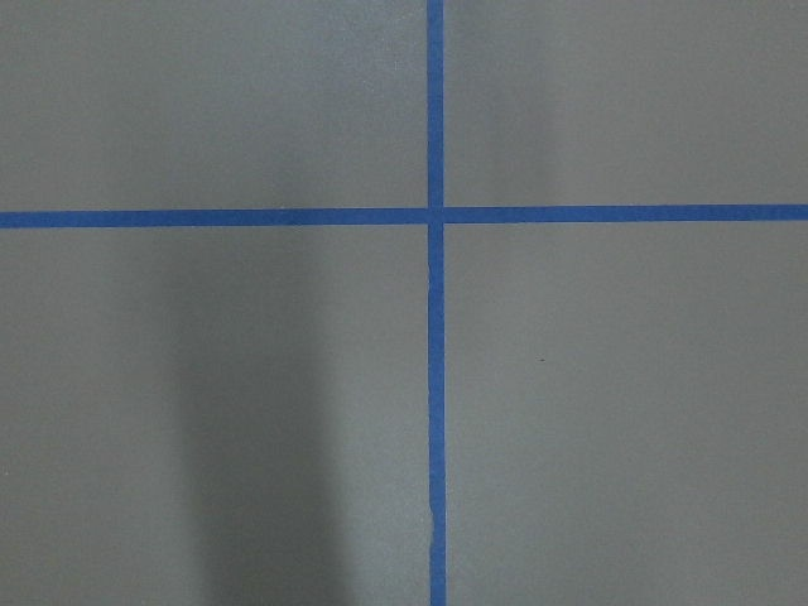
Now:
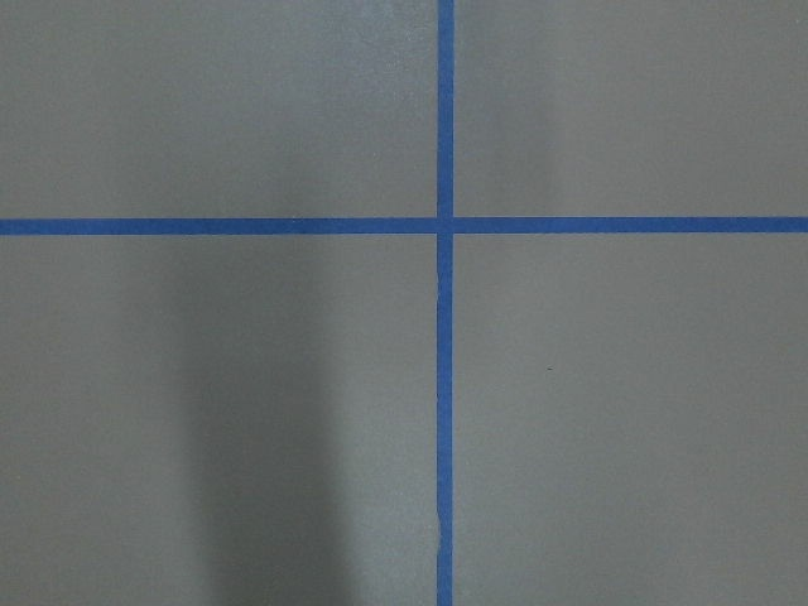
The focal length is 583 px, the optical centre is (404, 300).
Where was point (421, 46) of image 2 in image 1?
[410, 33]
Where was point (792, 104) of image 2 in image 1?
[788, 89]
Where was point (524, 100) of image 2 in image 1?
[515, 87]
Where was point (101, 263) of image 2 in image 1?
[89, 255]
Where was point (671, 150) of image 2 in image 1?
[665, 138]
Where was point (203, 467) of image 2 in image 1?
[194, 461]
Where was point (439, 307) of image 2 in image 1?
[431, 298]
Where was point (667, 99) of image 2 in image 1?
[661, 85]
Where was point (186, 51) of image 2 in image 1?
[173, 40]
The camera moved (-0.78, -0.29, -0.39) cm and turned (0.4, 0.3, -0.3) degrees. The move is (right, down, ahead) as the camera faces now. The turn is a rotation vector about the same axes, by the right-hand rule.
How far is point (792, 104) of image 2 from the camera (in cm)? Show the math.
Match in image 1: (788, 89)
Lens distortion: small
Corrected for the turn = (788, 89) rotated by (-0.4, -0.3, 0.3) degrees = (784, 96)
Disparity in x = 784 − 792 = -8 px, too small to triangulate
Depth ≈ 36.3 cm
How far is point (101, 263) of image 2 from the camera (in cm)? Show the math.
Match in image 1: (89, 255)
Lens distortion: small
Corrected for the turn = (89, 255) rotated by (-0.4, -0.3, 0.3) degrees = (85, 257)
Disparity in x = 85 − 101 = -16 px
Pixels from centre = 85 − 404 = -319 px
Depth = (focal length × move right − pixels from centre × move ahead) ÷ disparity = (583 × (-0.78) − (-319) × (-0.39)) ÷ (-16) = (-454.74 − 124.41) ÷ (-16) = -579.15 ÷ (-16) = 36.2 cm
